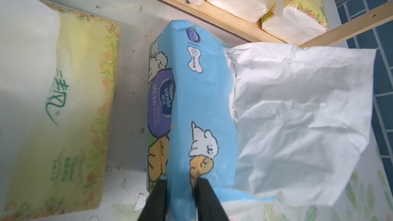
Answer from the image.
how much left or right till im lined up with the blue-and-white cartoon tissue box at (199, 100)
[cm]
It comes to 1.2 centimeters to the right.
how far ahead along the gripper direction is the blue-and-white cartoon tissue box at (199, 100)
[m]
About 0.025 meters, forward only.
